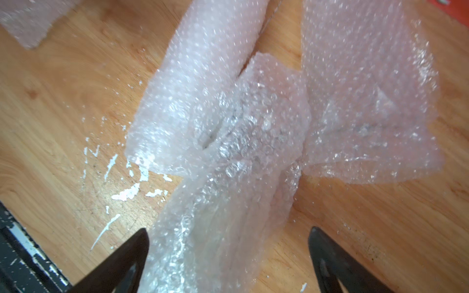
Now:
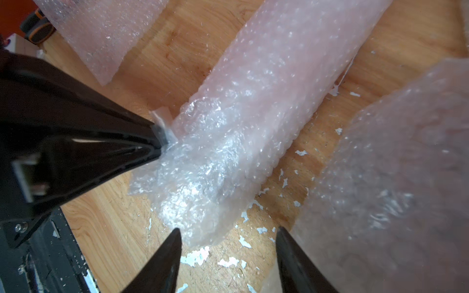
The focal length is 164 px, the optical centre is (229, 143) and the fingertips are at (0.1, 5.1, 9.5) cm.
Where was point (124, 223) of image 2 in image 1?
[56, 176]
